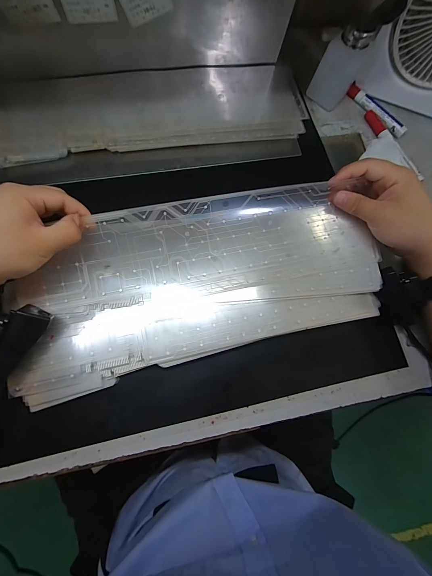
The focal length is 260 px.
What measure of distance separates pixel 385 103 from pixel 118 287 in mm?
526

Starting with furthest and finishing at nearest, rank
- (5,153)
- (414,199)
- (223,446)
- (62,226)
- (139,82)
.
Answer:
(223,446) → (139,82) → (5,153) → (414,199) → (62,226)

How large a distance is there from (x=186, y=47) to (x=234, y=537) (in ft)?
2.11

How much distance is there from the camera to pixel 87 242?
11.06 inches

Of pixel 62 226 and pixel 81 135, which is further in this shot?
pixel 81 135

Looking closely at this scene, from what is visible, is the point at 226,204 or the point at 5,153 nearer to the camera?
the point at 226,204

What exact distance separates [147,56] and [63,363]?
1.429 feet

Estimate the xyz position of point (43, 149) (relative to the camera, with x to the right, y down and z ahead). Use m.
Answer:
(-0.232, -0.186, 0.340)

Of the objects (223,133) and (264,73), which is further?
(264,73)

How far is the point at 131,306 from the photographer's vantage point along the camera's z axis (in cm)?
29.1

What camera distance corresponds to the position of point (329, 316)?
316 millimetres

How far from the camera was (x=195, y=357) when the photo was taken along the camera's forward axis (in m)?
0.29

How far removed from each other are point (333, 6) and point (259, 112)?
0.32 meters

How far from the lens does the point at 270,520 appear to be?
31.1 cm

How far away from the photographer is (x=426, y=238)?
285 mm

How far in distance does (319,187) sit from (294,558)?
38.6 cm

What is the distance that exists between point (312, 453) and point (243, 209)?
51.3 centimetres

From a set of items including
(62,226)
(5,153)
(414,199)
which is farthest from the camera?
(5,153)

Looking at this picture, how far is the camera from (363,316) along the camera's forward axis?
32.4 centimetres

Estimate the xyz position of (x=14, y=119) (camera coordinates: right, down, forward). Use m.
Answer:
(-0.280, -0.234, 0.350)

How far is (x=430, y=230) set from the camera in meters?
0.28

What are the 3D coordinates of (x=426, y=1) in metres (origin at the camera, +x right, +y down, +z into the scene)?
(0.278, -0.380, 0.343)

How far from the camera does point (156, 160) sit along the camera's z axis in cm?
37.8
